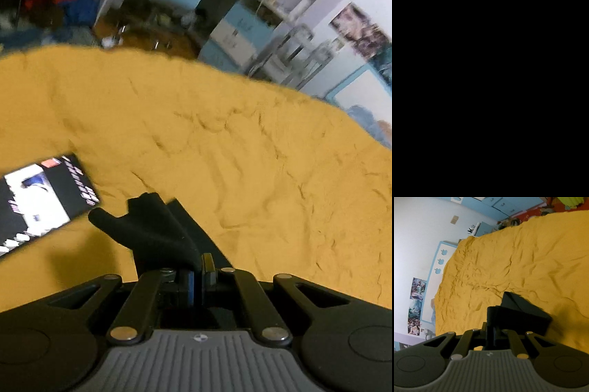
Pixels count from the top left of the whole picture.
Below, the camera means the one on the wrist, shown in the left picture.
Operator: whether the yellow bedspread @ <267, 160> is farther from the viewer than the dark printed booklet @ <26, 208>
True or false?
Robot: true
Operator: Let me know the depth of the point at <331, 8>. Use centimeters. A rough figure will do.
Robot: 137 centimeters
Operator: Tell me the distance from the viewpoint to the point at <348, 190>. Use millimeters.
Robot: 743 millimeters
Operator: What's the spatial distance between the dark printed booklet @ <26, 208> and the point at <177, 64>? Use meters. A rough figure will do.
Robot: 0.35 meters
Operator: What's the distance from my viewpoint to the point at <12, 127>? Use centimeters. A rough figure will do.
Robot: 22 centimeters
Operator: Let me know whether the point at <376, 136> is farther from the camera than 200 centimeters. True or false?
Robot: false
